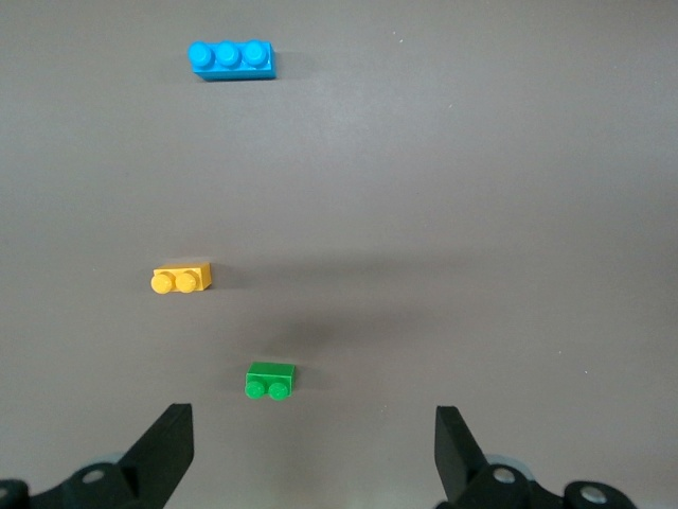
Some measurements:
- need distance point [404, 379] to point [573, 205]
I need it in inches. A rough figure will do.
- The distance from point [404, 379] to point [573, 205] is 13 inches.
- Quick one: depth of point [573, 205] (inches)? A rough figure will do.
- The camera sees point [573, 205] at a depth of 22 inches.
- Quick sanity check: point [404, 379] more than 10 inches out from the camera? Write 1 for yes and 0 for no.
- 1
